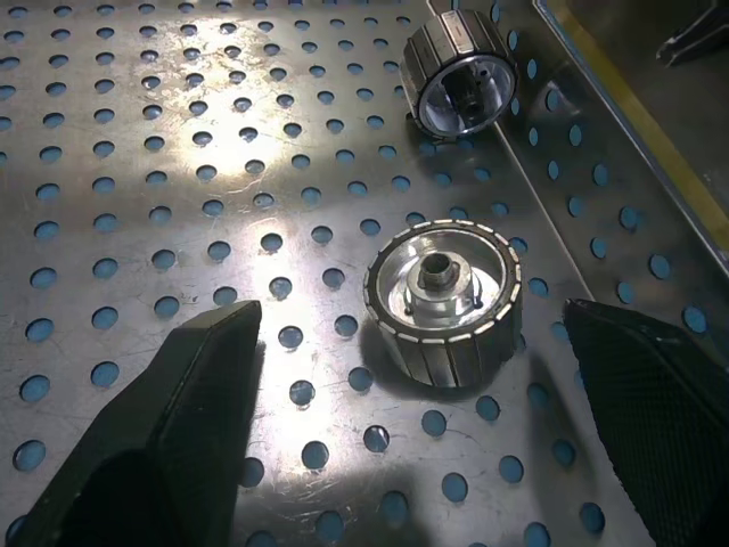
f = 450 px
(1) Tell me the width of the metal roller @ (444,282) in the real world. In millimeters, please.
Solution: 33 millimeters
